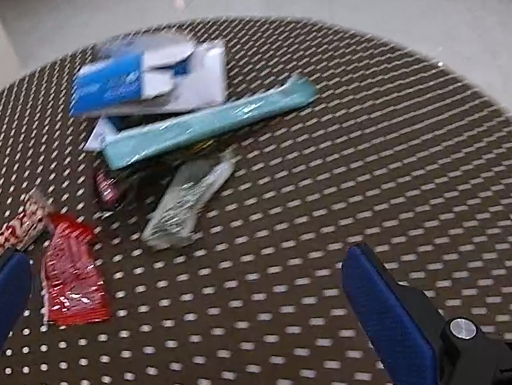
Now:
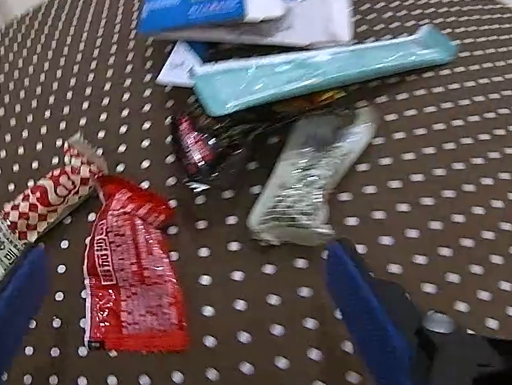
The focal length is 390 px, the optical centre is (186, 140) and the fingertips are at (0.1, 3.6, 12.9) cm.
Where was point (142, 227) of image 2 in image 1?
[75, 242]
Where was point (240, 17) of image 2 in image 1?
[139, 96]
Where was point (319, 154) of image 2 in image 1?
[192, 186]
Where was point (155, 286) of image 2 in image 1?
[85, 279]
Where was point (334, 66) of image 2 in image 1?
[204, 123]
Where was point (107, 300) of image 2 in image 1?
[57, 292]
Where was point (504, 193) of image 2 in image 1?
[347, 197]
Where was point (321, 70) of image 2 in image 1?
[193, 128]
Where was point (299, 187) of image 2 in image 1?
[174, 209]
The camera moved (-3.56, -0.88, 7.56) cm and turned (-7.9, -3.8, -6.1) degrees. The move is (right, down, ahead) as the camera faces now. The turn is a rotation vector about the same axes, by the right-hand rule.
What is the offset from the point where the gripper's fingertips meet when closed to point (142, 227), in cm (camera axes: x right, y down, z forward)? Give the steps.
Match in image 1: (75, 242)
Lens distortion: too large to triangulate
Estimated depth ≈ 14.2 cm
Right of the camera = (x − centre x) × depth / focal length = (142 − 186) × 14.2 / 390 = -1.6 cm
Down from the camera = (y − centre y) × depth / focal length = (227 − 140) × 14.2 / 390 = 3.2 cm
Offset = (right, down, depth) − fingertips = (-1.6, 3.2, 14.2) − (0.1, 3.6, 12.9) = (-1.7, -0.4, 1.3) cm
Would the fingertips close on that exact spot? maybe
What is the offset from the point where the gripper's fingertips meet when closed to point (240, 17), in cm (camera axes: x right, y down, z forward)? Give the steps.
Match in image 1: (139, 96)
Lens distortion: small
Without the rotation = (139, 96) rotated by (7.9, 3.8, 6.1) degrees = (172, 37)
Shift in x = 172 − 240 = -68 px
Pixels from centre = 172 − 186 = -14 px
Depth = (focal length × move right − pixels from centre × move ahead) / shift = (390 × (-3.56) − (-14) × 7.56) / (-68) = (-1388.4 − (-105.84)) / (-68) = -1282.56 / (-68) = 18.9 cm
Right of the camera ≈ 2.7 cm
Down from the camera ≈ -6.2 cm
Offset = (right, down, depth) − fingertips = (2.7, -6.2, 18.9) − (0.1, 3.6, 12.9) = (2.6, -9.8, 6.0) cm
Would the fingertips close on that exact spot? no
